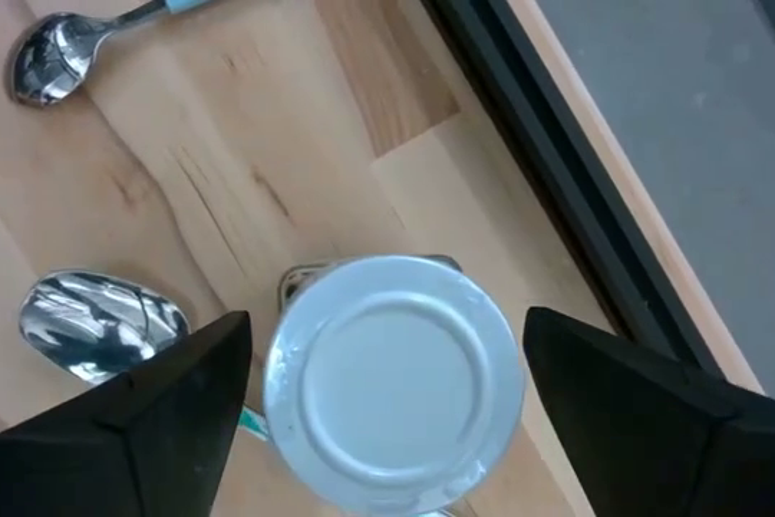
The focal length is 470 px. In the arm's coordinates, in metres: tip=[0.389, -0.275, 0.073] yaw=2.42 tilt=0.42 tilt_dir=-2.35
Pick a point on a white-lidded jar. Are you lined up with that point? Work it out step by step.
White-lidded jar: at (386, 379)
Spot straight below the gripper: (401, 335)
Error right in the picture ≈ -0.006 m
Error up in the picture ≈ -0.004 m
Picture right, in the arm's axes = (cos(yaw), sin(yaw)) = (cos(2.42), sin(2.42)) = (-0.751, 0.661)
Picture up, in the arm's axes = (-sin(yaw), cos(yaw)) = (-0.661, -0.751)
Move = error right × picture right + error up × picture up = -0.006 × (-0.751, 0.661) + (-0.004) × (-0.661, -0.751) = (0.007, -0.001) m
New position = tip + move = (0.389, -0.275) + (0.007, -0.001) = (0.396, -0.276) m
Distance to move = √(0.007² + (-0.001)²) = 0.007 m
Lined up (within 0.02 m)? 0.007 < 0.02, so yes
